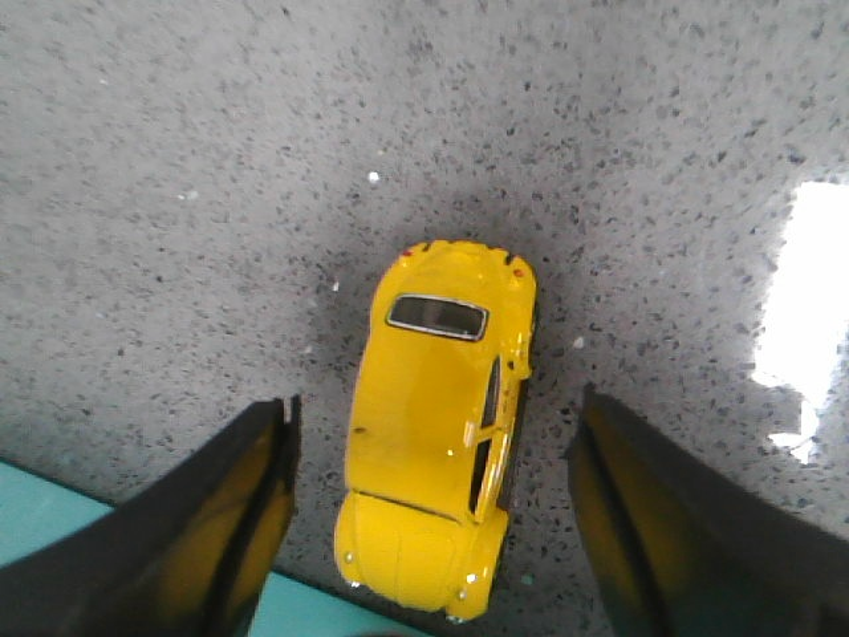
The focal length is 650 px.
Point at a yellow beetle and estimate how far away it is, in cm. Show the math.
Location: (446, 365)
Edges: (409, 605), (463, 241)
Size in the image = √((463 − 409)² + (605 − 241)²) = 368 px
Physical size ≈ 9.8 cm
Depth = focal length × physical size ÷ size in the image = 650 × 9.8 ÷ 368 = 17.3 cm
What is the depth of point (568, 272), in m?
0.187
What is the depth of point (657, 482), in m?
0.085
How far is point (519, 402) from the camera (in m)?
0.181
